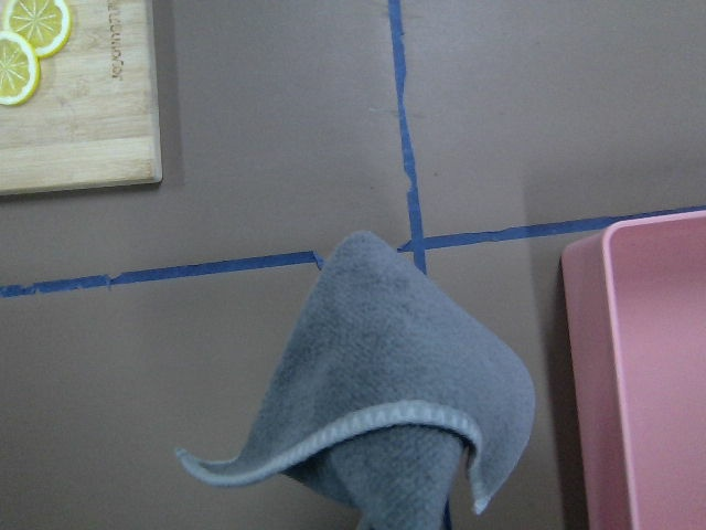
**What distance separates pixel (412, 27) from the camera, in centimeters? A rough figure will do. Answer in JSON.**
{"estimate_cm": 43}

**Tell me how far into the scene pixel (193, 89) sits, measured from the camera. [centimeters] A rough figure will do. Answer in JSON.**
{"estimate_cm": 44}

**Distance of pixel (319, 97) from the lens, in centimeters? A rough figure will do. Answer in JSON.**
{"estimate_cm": 44}

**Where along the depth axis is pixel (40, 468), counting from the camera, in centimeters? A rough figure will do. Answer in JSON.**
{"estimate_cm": 44}

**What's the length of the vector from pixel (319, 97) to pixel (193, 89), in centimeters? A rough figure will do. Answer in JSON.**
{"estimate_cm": 11}

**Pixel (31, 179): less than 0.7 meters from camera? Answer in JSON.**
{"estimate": true}

